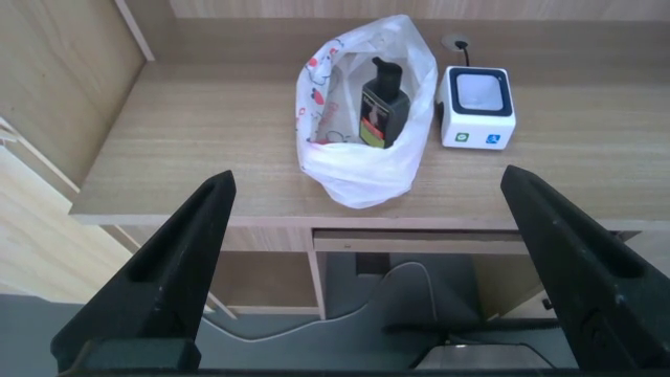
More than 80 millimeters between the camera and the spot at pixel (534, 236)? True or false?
True

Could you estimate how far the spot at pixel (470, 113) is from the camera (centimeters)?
The spot at pixel (470, 113) sits about 49.3 centimeters away.

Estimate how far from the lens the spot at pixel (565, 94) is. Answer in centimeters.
60.1 centimeters.

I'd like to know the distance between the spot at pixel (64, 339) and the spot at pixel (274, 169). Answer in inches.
Close to 17.5 inches.

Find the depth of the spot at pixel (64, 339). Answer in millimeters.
70 millimeters.

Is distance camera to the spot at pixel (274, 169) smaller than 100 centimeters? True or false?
True

